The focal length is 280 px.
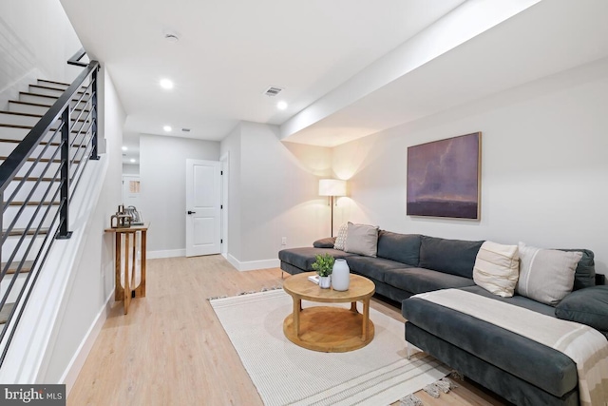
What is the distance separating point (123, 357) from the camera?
2.13 m

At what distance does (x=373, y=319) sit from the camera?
2.78 m

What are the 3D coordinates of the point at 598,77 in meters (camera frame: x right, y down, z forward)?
(2.30, -0.98, 2.19)

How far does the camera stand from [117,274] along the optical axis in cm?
320

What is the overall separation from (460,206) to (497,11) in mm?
1964

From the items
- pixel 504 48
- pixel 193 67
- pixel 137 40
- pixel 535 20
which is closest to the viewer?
pixel 535 20

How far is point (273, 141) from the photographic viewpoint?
5016 millimetres

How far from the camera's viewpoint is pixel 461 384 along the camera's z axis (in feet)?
6.00

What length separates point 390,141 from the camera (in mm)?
4152

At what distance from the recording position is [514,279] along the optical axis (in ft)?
7.36

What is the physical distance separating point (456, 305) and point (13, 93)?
15.5 feet

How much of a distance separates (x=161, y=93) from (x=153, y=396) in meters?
3.32

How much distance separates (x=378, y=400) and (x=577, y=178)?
2.36 m

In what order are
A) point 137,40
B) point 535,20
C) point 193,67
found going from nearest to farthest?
point 535,20, point 137,40, point 193,67

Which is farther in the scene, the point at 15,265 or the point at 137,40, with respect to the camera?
the point at 137,40

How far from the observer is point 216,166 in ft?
20.1

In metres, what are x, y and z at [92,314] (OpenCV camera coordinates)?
(-1.78, 0.94, 2.37)

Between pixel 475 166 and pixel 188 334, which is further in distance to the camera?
pixel 475 166

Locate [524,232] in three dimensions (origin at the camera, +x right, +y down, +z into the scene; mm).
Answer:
(2076, 277, 2637)

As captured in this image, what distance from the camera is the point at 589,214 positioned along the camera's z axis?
2.24 meters

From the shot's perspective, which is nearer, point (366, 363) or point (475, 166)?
point (366, 363)

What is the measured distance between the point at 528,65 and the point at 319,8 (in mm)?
1729

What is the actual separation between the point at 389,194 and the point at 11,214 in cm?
401
